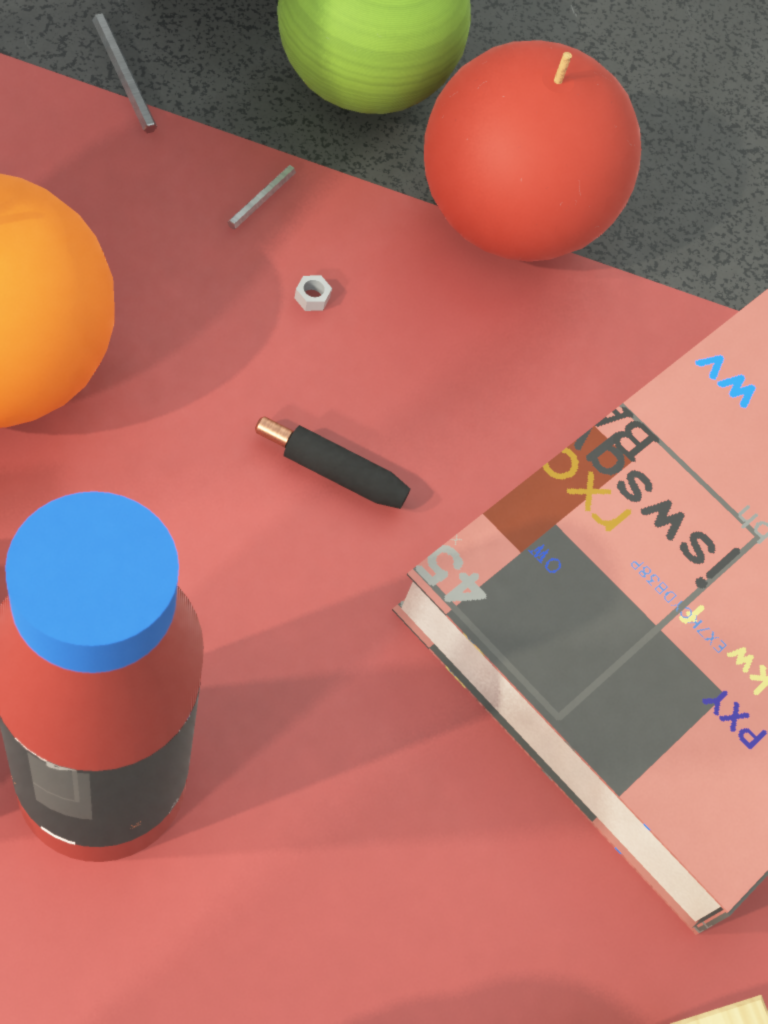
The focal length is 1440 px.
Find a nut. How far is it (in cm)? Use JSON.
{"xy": [313, 285], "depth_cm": 44.3}
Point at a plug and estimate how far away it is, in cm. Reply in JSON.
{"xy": [336, 463], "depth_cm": 40.7}
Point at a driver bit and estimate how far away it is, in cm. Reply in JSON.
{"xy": [124, 73], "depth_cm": 46.7}
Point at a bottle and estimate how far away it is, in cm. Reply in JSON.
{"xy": [97, 676], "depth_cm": 26.2}
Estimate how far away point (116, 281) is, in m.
0.434
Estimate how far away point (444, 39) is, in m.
0.447
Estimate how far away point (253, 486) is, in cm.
41.0
